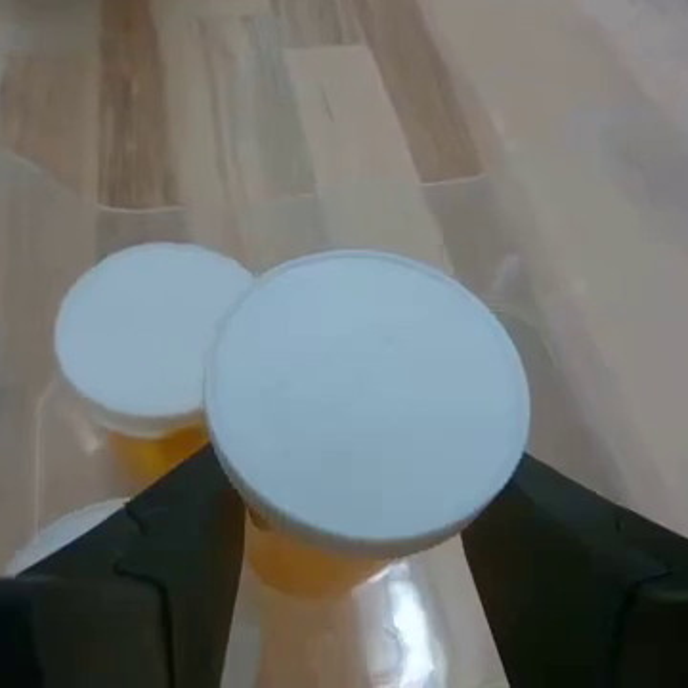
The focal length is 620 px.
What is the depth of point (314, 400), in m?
0.083
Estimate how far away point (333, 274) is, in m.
0.093
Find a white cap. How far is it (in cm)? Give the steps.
Location: (369, 421)
Edge pixels: (217, 459), (522, 365)
Span in pixels = sqrt((522 - 217)^2 + (459 - 365)^2) = 319 px
Physical span: about 4.5 cm
Depth = focal length * physical span / span in pixels = 620 * 4.5 / 319 = 8.7 cm
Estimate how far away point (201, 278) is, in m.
0.137
